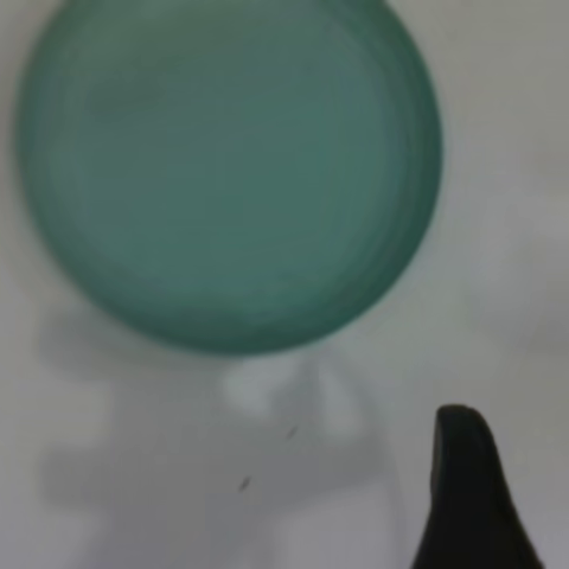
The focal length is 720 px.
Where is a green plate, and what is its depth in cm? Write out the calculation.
Pixel: (230, 159)
Edges: (21, 176), (439, 176)
Size in pixels = 439 - 21 = 418 px
True size ~ 20.1 cm
Distance from the camera = focal length * true size / size in pixels = 720 * 20.1 / 418 = 34.6 cm
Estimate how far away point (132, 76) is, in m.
0.353
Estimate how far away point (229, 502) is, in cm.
34.9
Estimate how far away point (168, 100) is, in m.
0.356
